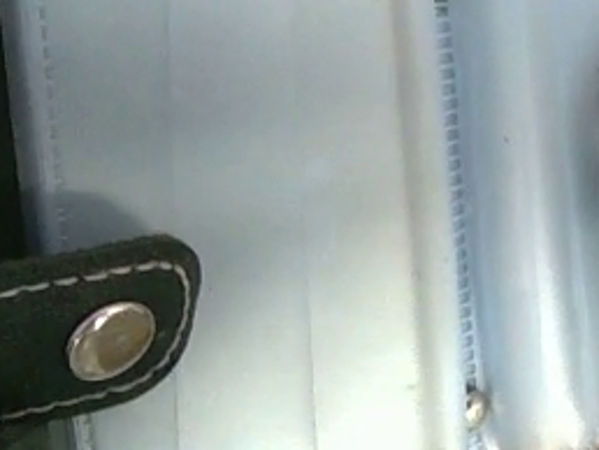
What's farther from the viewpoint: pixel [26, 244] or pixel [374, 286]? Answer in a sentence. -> Pixel [374, 286] is the farther one.
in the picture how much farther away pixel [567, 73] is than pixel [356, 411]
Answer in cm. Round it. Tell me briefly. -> About 2 centimetres further away.
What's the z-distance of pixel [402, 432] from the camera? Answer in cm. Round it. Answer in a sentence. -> That's 14 centimetres.
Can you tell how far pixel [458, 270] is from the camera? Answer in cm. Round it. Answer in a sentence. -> The depth is 15 centimetres.
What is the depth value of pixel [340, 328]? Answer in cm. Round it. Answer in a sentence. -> The depth is 13 centimetres.
